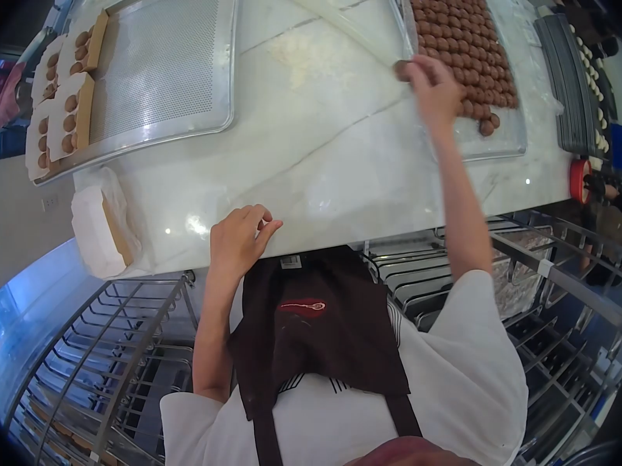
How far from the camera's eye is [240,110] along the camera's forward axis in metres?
0.391

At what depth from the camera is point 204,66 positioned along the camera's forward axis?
31.5cm

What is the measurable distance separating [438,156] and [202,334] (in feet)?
1.499

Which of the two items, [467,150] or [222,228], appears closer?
[222,228]

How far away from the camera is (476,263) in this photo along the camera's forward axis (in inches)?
11.81

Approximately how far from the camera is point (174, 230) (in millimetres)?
439

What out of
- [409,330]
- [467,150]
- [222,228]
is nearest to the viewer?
[409,330]

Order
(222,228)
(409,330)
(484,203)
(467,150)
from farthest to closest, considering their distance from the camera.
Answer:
(484,203)
(467,150)
(222,228)
(409,330)

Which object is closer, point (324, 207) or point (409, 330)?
point (409, 330)

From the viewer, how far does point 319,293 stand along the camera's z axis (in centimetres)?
39.4

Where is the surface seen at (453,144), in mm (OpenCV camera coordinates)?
(209, -130, 290)

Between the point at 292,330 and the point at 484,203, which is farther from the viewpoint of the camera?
the point at 484,203

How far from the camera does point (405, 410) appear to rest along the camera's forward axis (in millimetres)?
167

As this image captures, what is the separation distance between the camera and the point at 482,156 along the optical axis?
454 mm

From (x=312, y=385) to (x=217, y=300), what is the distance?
0.185 metres

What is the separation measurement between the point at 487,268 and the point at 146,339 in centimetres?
115.3

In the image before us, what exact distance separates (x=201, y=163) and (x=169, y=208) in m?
0.117

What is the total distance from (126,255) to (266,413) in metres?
0.397

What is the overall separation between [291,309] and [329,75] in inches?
16.82

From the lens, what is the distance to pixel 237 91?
1.254 feet

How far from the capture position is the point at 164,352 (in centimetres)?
149.9

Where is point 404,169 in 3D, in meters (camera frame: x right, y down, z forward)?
(0.198, -0.135, 0.468)

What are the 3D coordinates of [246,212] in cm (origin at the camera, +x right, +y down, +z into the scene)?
(-9.5, -2.9, 34.3)
